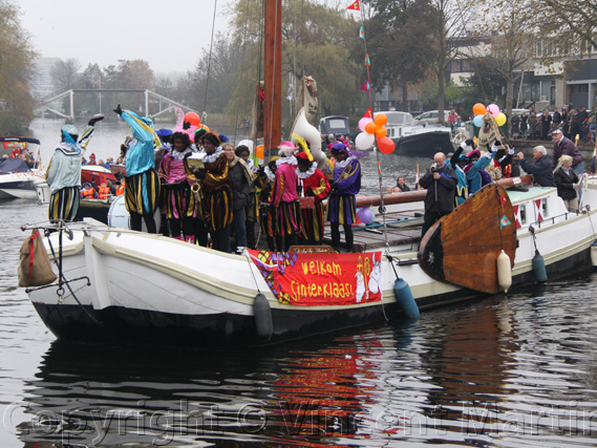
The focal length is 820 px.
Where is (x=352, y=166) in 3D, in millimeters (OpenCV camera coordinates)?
(729, -786, 11124)

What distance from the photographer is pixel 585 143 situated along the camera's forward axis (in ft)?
116

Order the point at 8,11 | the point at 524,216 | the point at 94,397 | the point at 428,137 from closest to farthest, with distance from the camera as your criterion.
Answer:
the point at 94,397
the point at 524,216
the point at 428,137
the point at 8,11

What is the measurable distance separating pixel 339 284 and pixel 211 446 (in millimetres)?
3833

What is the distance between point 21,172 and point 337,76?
26.8 m

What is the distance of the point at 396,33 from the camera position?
6008 cm

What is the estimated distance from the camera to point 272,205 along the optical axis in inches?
421

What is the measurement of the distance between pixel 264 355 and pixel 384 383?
64.5 inches

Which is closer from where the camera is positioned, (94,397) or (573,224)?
(94,397)

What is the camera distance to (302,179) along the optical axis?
10.7 meters

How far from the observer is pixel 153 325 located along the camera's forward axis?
9.25 m

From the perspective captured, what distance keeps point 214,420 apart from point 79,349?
9.89 feet

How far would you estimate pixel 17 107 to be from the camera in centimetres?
6561

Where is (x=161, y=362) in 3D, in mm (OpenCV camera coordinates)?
(-1535, 1547, 9128)

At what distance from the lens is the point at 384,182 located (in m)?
36.8

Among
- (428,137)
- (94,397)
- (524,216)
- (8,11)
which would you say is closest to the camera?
(94,397)

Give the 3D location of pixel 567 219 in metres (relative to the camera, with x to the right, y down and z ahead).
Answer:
(4.81, -0.08, 14.62)

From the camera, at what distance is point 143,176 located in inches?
388

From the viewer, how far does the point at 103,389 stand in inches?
325

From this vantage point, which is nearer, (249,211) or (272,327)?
(272,327)

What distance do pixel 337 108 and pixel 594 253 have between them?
4540 cm

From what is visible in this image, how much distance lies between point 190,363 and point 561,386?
13.0 feet

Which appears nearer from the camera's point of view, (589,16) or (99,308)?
(99,308)
